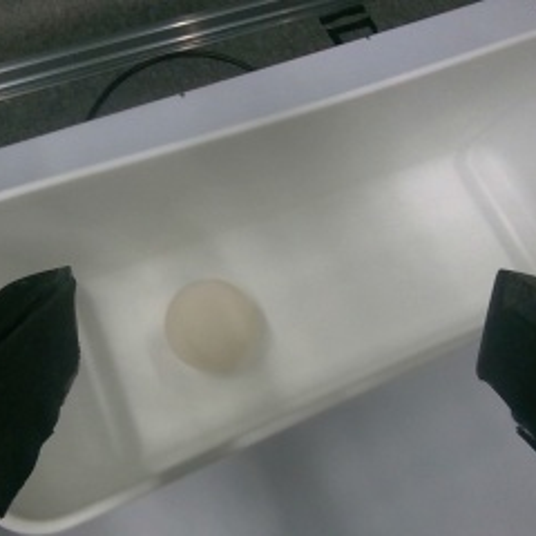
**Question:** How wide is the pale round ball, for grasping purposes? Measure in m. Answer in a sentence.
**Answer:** The pale round ball measures 0.049 metres across.

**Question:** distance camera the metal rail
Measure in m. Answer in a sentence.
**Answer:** Along the camera's viewing axis, the metal rail is 1.096 metres out.

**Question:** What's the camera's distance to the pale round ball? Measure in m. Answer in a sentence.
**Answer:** The pale round ball appears at a camera distance of 0.238 metres.

